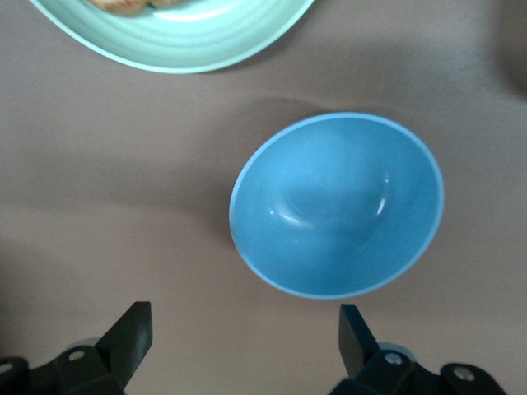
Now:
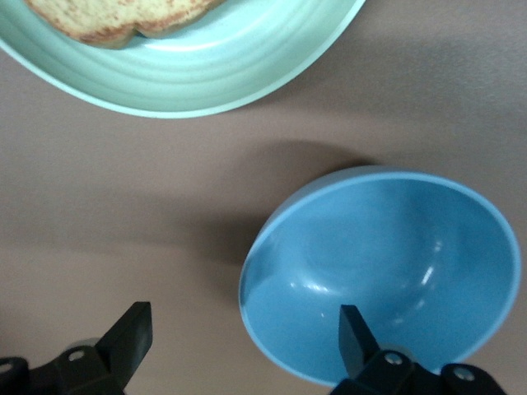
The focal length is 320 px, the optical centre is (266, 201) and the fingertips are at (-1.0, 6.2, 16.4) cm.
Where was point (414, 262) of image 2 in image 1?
[370, 195]
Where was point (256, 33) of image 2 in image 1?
[244, 7]
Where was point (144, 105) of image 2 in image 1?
[153, 62]
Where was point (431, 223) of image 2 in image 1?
[381, 161]
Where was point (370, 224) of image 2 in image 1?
[332, 161]
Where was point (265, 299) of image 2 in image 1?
[250, 224]
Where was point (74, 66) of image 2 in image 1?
[99, 30]
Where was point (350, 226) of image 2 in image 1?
[317, 164]
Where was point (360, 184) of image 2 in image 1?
[321, 122]
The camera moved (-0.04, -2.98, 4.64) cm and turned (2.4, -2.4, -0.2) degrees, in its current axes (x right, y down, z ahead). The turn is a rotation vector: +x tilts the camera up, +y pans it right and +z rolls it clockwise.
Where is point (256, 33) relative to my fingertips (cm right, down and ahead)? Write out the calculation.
Same point in image 1: (244, 7)
Lens distortion: small
Corrected for the turn = (244, 7) rotated by (-2.4, 2.4, 0.2) degrees = (258, 25)
Disparity in y = 25 − 33 = -8 px, too small to triangulate
Depth ≈ 15.2 cm
Right of the camera = (x − centre x) × depth / focal length = (256 − 266) × 15.2 / 320 = -0.5 cm
Down from the camera = (y − centre y) × depth / focal length = (33 − 201) × 15.2 / 320 = -8.0 cm
From the fingertips = (right, down, depth) − fingertips = (-0.5, -8.0, 15.2) − (-1.0, 6.2, 16.4) = (0.5, -14.2, -1.2) cm
Between the fingers? no
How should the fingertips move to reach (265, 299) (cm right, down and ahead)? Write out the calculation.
Same point in image 1: (250, 224)
Lens distortion: small
Corrected for the turn = (250, 224) rotated by (-2.4, 2.4, 0.2) degrees = (263, 237)
Disparity in y = 237 − 299 = -62 px
Pixels from centre = 237 − 201 = 36 px
Depth = (focal length × move down − pixels from centre × move ahead) / disparity = (320 × (-2.98) − 36 × 4.64) / (-62) = (-953.6 − 167.04) / (-62) = -1120.64 / (-62) = 18.1 cm
Right of the camera = (x − centre x) × depth / focal length = (265 − 266) × 18.1 / 320 = -0.1 cm
Down from the camera = (y − centre y) × depth / focal length = (299 − 201) × 18.1 / 320 = 5.5 cm
From the fingertips = (right, down, depth) − fingertips = (-0.1, 5.5, 18.1) − (-1.0, 6.2, 16.4) = (0.9, -0.7, 1.7) cm
Between the fingers? no
